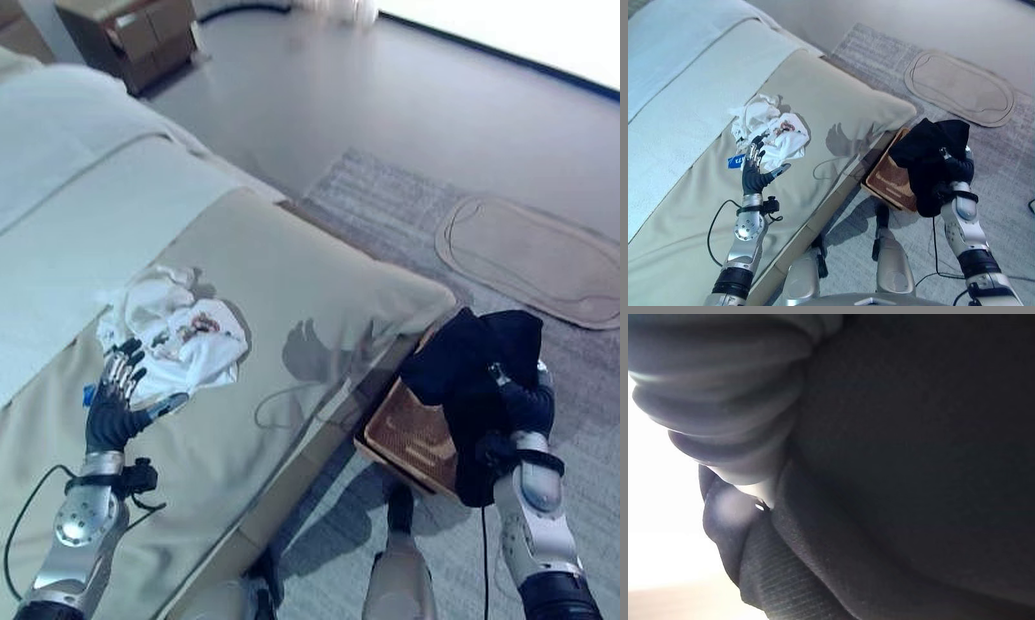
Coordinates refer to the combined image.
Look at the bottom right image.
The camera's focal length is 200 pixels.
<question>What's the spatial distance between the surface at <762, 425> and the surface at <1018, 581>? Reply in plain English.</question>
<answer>The distance is about 10.0 centimetres.</answer>
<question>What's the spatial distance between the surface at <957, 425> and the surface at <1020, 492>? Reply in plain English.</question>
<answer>The distance is about 2.7 centimetres.</answer>
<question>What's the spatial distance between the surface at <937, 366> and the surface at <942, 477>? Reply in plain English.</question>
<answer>The distance is about 3.6 centimetres.</answer>
